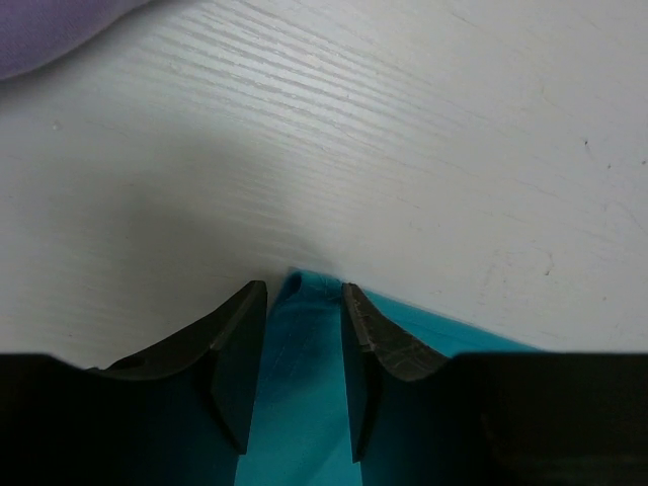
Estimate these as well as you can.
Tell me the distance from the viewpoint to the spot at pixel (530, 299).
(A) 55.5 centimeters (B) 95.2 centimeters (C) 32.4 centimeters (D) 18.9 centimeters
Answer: D
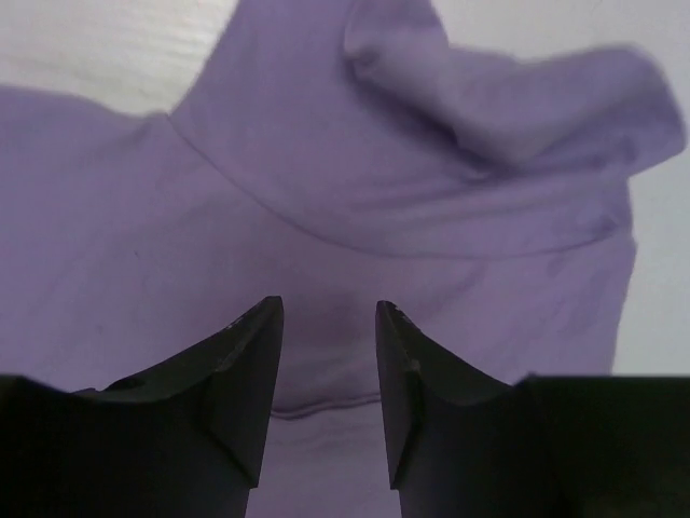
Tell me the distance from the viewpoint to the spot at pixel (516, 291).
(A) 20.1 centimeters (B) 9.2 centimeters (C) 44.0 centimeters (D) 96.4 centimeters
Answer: A
